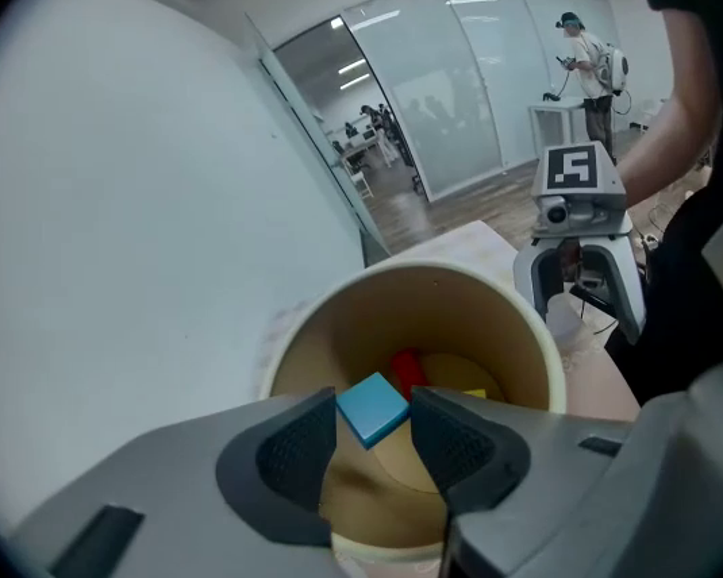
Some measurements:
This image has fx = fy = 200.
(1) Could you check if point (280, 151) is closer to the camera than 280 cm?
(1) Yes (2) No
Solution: 1
